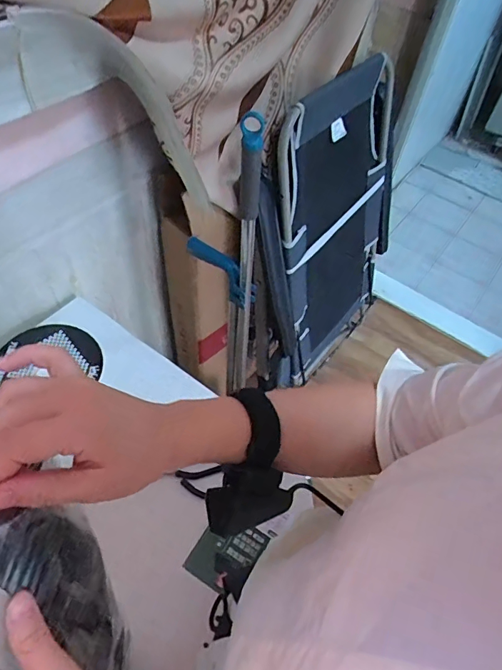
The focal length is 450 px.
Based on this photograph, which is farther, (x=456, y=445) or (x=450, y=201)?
(x=450, y=201)

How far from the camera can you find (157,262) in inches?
39.85

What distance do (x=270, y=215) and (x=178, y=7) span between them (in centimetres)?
36.9

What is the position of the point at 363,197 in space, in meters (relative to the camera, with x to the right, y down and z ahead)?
(0.290, -0.353, 1.163)

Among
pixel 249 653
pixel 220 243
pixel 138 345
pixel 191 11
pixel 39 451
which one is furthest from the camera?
pixel 220 243

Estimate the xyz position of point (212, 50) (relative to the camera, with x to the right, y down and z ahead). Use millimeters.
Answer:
(-56, -414, 659)

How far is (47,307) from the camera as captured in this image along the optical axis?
82.7 centimetres

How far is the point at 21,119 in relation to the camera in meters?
0.588

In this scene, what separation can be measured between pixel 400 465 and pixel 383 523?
51mm

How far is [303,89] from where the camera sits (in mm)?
897

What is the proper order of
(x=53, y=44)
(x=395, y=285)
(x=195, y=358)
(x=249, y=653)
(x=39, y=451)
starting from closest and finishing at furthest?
(x=39, y=451)
(x=249, y=653)
(x=53, y=44)
(x=195, y=358)
(x=395, y=285)

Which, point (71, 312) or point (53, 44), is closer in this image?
point (53, 44)

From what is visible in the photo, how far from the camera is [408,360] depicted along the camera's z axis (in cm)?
42.1

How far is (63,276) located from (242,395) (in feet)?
1.993

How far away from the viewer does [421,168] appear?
97.73 inches

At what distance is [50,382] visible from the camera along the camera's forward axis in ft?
0.925

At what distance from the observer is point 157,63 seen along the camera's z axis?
0.593m

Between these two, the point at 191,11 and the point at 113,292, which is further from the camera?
the point at 113,292

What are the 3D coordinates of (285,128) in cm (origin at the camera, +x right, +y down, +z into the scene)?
(6.2, -37.4, 81.9)

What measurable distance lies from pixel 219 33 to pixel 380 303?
1352mm

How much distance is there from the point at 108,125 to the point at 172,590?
2.268 ft

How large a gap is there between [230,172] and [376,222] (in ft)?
1.846

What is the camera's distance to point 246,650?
0.283 meters
